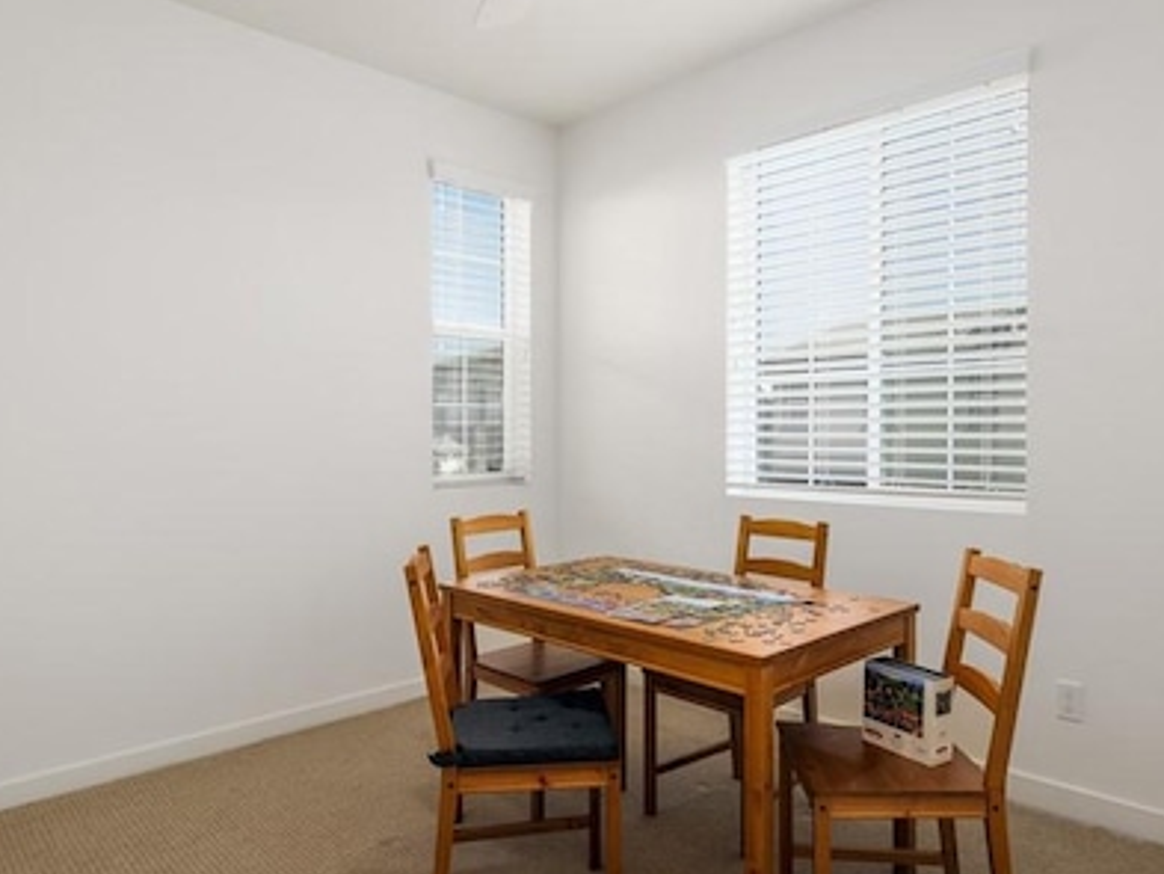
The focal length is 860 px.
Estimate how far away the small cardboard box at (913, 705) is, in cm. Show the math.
Edges: (908, 662), (908, 760)
Actual span: about 22.0 cm
Span in pixels = 760 - 662 = 98 px
Distance from the camera = focal length * actual span / span in pixels = 860 * 22.0 / 98 = 193.1 cm
